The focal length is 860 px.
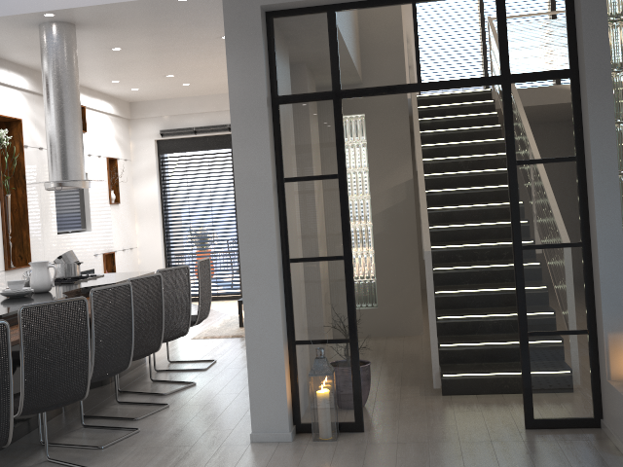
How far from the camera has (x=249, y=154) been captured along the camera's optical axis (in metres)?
5.33

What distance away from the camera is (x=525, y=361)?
17.6 ft

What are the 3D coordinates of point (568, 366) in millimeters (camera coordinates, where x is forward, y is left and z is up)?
(5356, -1536, -797)

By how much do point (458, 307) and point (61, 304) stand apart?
361 cm

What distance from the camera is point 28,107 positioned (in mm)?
10236

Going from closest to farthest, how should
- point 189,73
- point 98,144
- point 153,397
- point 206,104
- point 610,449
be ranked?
1. point 610,449
2. point 153,397
3. point 189,73
4. point 98,144
5. point 206,104

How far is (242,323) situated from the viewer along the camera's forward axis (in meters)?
10.6

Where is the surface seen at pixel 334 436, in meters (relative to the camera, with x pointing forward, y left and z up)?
(5.33, -0.14, -1.24)

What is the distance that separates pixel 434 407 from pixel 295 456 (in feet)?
4.58

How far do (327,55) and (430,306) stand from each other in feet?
6.84

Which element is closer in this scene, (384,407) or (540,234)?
(540,234)

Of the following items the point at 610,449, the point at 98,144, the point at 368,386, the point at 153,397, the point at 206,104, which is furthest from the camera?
the point at 206,104

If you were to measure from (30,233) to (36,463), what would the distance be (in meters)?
5.42

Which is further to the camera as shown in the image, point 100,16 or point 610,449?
point 100,16

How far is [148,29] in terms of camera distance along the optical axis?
8624 millimetres

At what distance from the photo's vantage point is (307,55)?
215 inches

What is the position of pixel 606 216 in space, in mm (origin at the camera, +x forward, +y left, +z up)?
(5109, -1692, 100)

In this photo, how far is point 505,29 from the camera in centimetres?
531

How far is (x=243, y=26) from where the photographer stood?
5.30 metres

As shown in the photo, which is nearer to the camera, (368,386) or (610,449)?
(610,449)

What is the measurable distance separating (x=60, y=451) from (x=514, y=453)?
9.00ft

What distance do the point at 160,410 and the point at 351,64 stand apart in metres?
2.90

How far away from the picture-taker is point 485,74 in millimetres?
5341
